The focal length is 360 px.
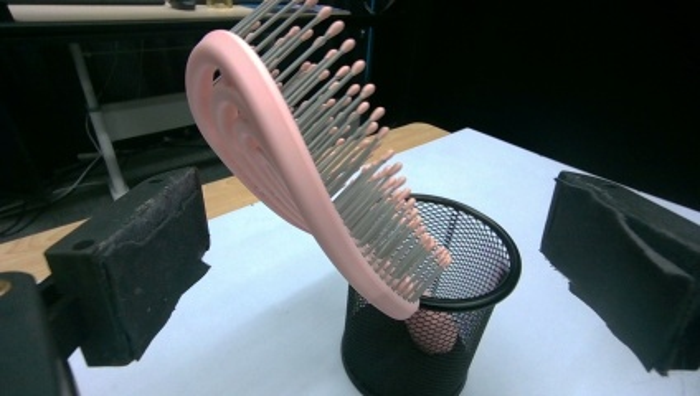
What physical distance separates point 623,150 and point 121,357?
47.27 inches

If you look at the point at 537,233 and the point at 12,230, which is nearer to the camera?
the point at 537,233

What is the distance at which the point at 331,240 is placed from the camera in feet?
0.264

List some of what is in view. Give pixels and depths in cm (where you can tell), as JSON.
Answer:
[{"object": "pink hairbrush", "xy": [283, 149], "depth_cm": 7.0}, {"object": "black mesh cup", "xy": [482, 273]}]

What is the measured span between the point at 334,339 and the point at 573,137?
106.8cm

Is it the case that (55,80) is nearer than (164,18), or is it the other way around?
(164,18)

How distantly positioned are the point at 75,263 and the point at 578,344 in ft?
0.988

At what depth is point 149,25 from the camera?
2.822ft

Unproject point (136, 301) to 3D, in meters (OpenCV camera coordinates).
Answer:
(-0.039, 0.019, 0.065)

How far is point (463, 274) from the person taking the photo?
0.222m

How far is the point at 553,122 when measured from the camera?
1.063m

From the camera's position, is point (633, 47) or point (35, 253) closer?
point (35, 253)

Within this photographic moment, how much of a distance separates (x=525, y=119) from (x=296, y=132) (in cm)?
121.1

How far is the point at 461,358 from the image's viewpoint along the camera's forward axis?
0.632 feet

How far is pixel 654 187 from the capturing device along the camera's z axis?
940mm

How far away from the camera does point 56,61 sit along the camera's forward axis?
121.7 cm

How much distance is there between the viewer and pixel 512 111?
1.141 metres

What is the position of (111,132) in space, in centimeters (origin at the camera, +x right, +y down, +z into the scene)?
(-94.8, -26.0, 141.4)
